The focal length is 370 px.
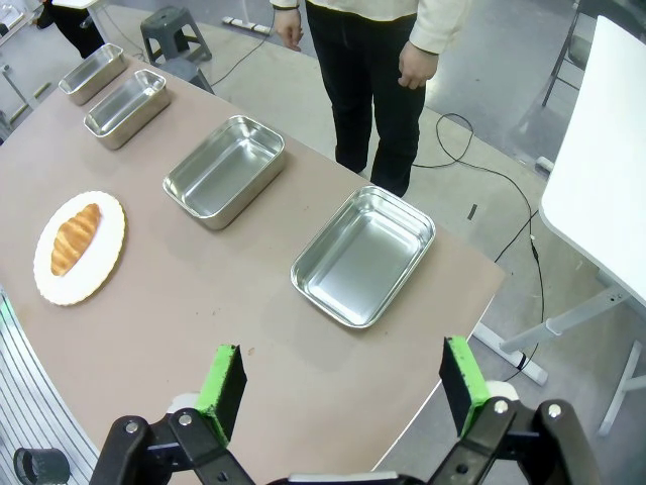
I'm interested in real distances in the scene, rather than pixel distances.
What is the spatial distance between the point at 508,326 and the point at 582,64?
1.447 metres

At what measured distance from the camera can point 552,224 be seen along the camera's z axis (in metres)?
0.529

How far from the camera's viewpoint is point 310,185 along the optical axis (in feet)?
1.894

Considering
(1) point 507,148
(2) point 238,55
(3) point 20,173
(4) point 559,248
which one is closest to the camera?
(3) point 20,173

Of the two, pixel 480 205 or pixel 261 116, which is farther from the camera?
pixel 261 116

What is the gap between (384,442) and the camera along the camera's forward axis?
0.412m

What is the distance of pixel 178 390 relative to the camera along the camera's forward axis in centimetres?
45.3

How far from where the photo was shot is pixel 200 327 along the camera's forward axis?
0.491m

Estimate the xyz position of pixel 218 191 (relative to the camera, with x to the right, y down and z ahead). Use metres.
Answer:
(-0.174, -0.097, 0.583)

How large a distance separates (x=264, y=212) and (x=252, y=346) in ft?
0.679

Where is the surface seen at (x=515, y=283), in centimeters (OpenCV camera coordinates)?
(80.6, 14.1, 138.9)

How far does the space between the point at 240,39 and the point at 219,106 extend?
6.606 ft

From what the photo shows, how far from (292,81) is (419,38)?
4.875ft

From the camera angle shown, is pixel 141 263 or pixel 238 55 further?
pixel 238 55

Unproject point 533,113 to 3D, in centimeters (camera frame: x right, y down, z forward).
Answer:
(123.6, -80.2, 180.2)

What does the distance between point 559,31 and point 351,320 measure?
325.8 cm

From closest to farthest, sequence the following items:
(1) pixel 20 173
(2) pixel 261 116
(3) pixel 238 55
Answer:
1. (1) pixel 20 173
2. (2) pixel 261 116
3. (3) pixel 238 55

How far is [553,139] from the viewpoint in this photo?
1715mm

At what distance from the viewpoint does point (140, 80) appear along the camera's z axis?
695 millimetres

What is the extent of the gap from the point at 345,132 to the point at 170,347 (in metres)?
1.105

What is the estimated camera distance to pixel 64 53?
2409mm

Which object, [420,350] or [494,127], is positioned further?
[494,127]

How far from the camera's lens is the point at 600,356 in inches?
47.04
